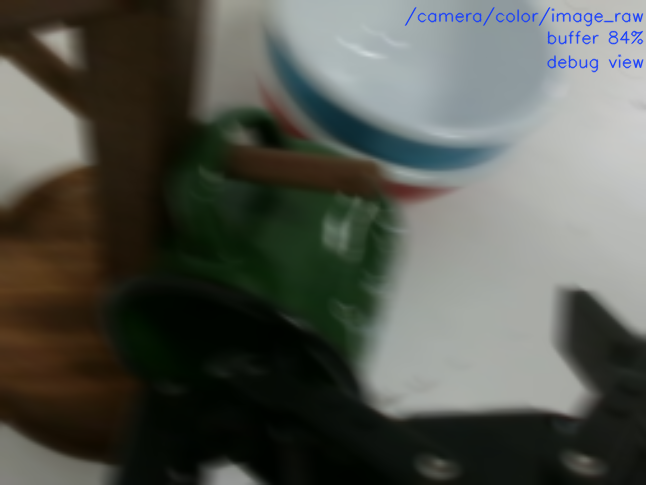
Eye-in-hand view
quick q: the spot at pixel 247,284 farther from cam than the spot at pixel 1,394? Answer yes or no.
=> no
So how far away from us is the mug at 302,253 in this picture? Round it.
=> 7in
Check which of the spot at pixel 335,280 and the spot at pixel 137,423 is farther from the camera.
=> the spot at pixel 335,280
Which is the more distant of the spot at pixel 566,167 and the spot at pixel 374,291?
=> the spot at pixel 566,167
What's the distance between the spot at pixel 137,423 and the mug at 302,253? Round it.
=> 3in
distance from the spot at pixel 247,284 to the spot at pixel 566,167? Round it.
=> 13in
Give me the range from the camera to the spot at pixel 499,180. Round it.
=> 16in
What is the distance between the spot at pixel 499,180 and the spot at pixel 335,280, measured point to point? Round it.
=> 10in
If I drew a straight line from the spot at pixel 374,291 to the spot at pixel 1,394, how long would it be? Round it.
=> 6in
